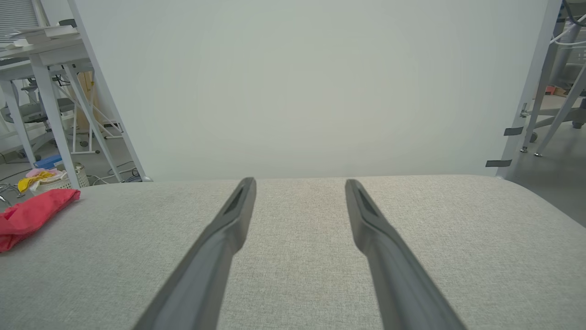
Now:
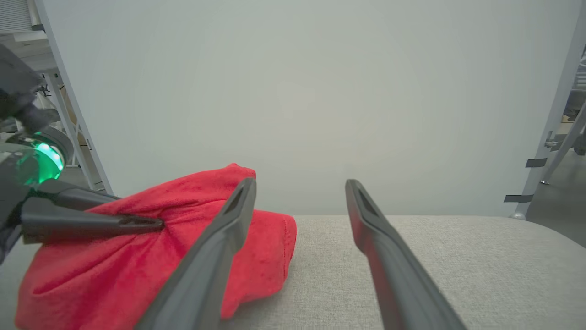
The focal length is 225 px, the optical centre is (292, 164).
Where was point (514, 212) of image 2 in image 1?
[495, 175]
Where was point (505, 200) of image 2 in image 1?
[487, 164]
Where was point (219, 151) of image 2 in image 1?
[237, 129]
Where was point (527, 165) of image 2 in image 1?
[505, 133]
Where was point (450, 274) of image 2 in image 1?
[422, 209]
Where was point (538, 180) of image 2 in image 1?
[518, 148]
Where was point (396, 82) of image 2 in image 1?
[389, 64]
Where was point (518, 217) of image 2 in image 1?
[499, 178]
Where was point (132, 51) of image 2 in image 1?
[158, 43]
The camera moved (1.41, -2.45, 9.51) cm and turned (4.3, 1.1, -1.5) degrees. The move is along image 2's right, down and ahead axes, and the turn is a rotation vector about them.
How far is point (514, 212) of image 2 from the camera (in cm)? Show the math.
In image 1: (495, 175)
Lens distortion: too large to triangulate
Estimated depth ≈ 54.0 cm
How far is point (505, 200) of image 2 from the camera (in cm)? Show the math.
In image 1: (487, 164)
Lens distortion: too large to triangulate
Estimated depth ≈ 53.2 cm
